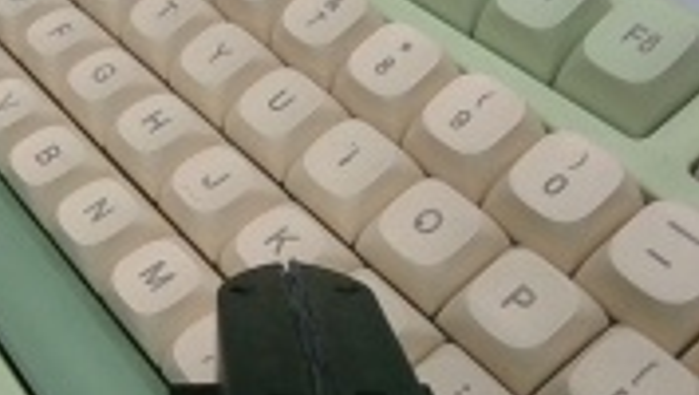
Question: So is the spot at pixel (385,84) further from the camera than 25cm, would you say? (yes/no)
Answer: no

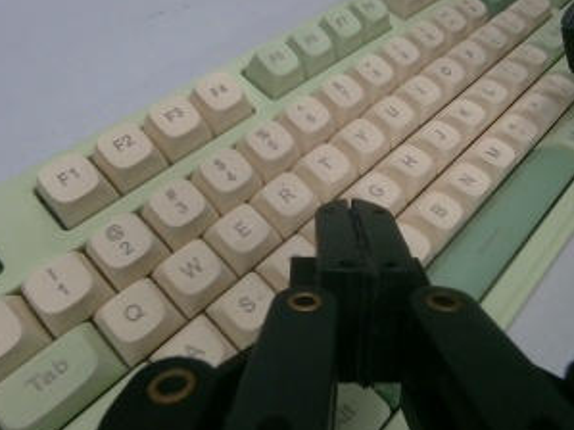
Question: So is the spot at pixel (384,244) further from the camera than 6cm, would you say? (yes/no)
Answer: yes

